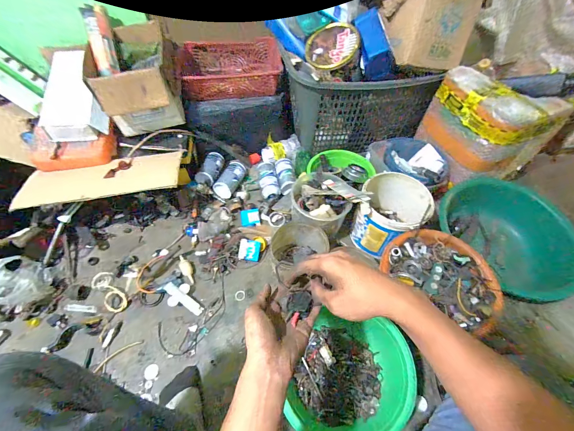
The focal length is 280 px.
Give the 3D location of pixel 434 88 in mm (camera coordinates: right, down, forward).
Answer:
(443, -379, 825)

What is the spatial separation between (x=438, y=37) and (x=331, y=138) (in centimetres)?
39.7

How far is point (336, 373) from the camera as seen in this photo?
2.003 feet

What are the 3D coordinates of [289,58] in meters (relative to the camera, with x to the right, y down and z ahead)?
(0.007, -0.472, 0.826)

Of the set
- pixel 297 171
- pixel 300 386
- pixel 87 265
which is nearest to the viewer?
pixel 300 386

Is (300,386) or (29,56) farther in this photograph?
(29,56)

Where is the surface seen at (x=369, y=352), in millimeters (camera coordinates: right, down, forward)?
(193, 321, 643)

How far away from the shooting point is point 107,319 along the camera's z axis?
0.713 meters

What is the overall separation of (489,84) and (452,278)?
1.789ft

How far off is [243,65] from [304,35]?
12.33 inches

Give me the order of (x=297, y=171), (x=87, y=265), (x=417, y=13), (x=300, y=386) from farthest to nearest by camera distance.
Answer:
(x=297, y=171) → (x=87, y=265) → (x=417, y=13) → (x=300, y=386)

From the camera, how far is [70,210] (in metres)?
0.809

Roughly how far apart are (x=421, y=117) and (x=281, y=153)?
1.554ft

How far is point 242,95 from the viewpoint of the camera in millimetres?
930

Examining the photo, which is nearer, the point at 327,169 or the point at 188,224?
the point at 188,224

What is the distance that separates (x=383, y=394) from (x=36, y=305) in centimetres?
87.8

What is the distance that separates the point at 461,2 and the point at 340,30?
29.7 centimetres

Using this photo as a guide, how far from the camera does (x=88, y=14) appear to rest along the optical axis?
0.786 metres

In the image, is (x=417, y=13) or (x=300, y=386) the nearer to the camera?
(x=300, y=386)

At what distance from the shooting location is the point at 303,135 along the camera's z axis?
38.96 inches

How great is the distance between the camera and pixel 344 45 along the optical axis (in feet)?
2.410

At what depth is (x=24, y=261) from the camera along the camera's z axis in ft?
2.395

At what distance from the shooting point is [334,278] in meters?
0.341
